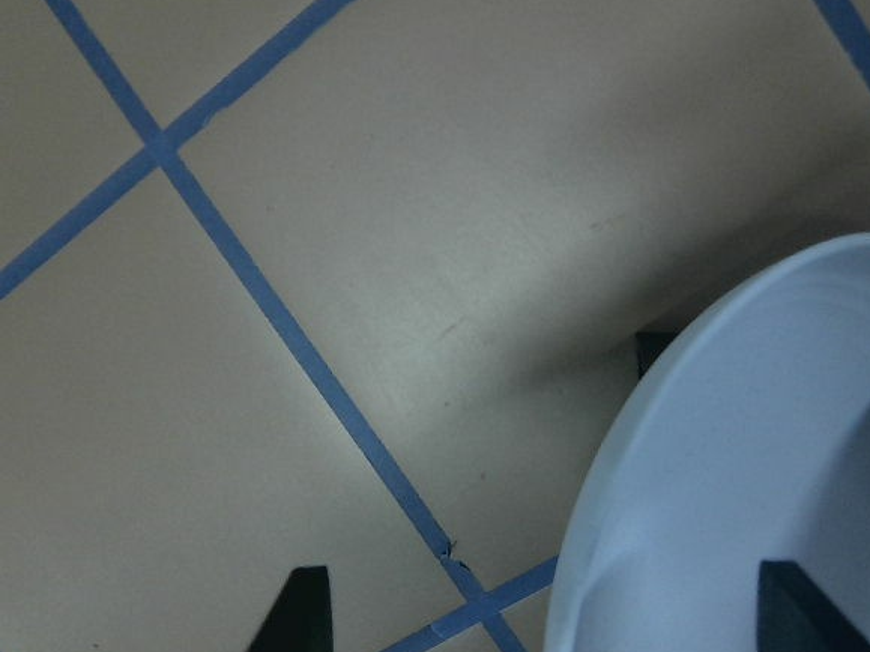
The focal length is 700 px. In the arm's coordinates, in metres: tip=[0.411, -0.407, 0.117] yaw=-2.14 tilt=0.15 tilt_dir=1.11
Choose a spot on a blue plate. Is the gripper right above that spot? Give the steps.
Blue plate: pixel (782, 463)
Going straight down, the gripper lands at: (538, 578)
Offset right in the image ≈ 0.071 m
Offset up in the image ≈ 0.004 m
Image right, in the arm's axes = (cos(yaw), sin(yaw)) = (cos(-2.14), sin(-2.14)) = (-0.539, -0.842)
Image up, in the arm's axes = (-sin(yaw), cos(yaw)) = (0.842, -0.539)
Move = offset right · image right + offset up · image up = 0.071 · (-0.539, -0.842) + 0.004 · (0.842, -0.539) = (-0.035, -0.062) m
Goal = tip + move = (0.411, -0.407) + (-0.035, -0.062) = (0.376, -0.469) m
Length of the move = √((-0.035)² + (-0.062)²) = 0.071 m
Lined up (within 0.02 m)? 0.071 ≥ 0.02, so no
